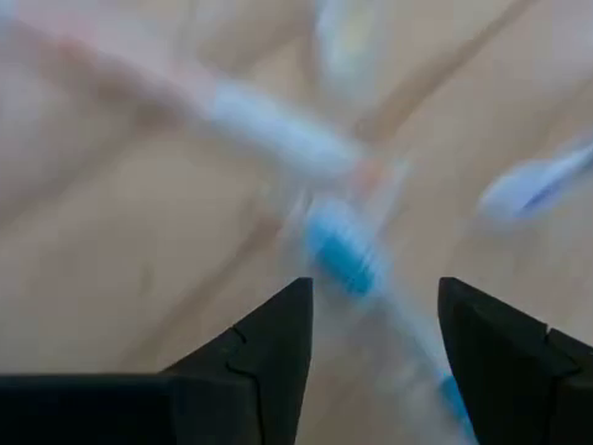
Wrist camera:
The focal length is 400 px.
<question>If you stretched a string from point (250, 106) straight to point (512, 365), how long would it be (metres)?</question>
<answer>0.105</answer>
<question>If you stretched a string from point (264, 287) straight to point (445, 131), how long would it be (metres)?</question>
<answer>0.089</answer>
<question>If you stretched a string from point (377, 168) straight to point (329, 35), how long would it be (metres)?</question>
<answer>0.056</answer>
<question>Let me know the depth of point (250, 106). Report lengths in metres.</question>
<answer>0.132</answer>
<question>Report the depth value at point (377, 168). Report lengths in metres.</question>
<answer>0.135</answer>
<question>Estimate the camera's range to point (329, 35). Report lengths in metres.</question>
<answer>0.150</answer>
<question>What's the depth of point (445, 131) in this frame (metres)?</question>
<answer>0.146</answer>
